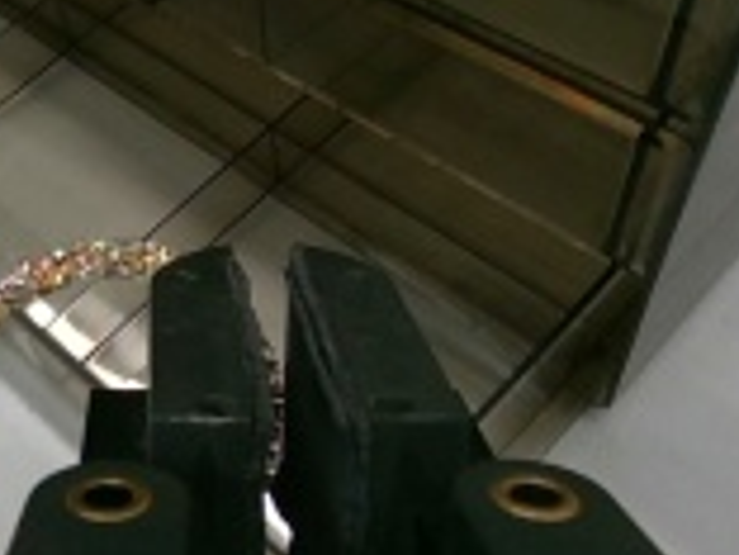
The scene depth at the surface at column 736, row 353 is 205 mm.
From where the picture was taken, the open drawer near column 120, row 206 is about 225 mm away.
The surface at column 239, row 405 and the surface at column 68, row 73 differ in depth, and the closer of them is the surface at column 239, row 405.
The image puts the surface at column 35, row 158 at a depth of 234 mm.
distance from the surface at column 35, row 158 to the open drawer near column 120, row 206 is roughly 27 mm
The surface at column 461, row 263 lies at roughly 201 mm from the camera.
Measured from the camera, the surface at column 187, row 40 is 211 mm away.
